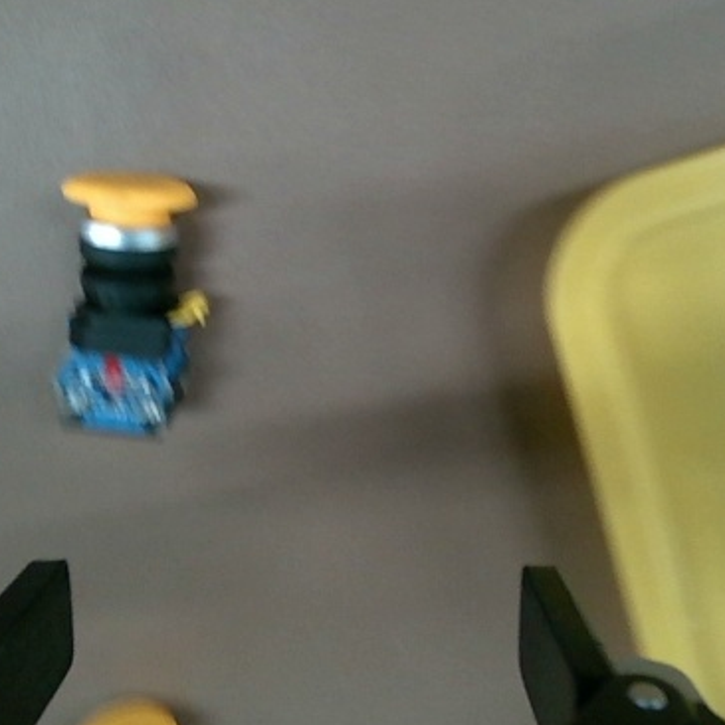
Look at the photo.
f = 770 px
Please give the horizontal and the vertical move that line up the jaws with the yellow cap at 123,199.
Left by 5.8 cm, up by 8.4 cm.
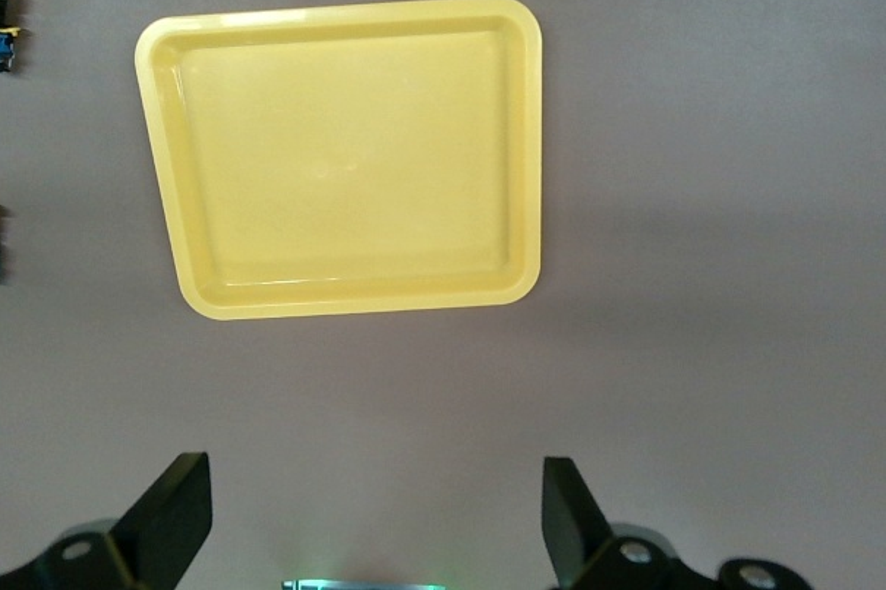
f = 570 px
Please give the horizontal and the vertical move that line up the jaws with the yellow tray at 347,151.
Left by 5.2 cm, up by 12.0 cm.
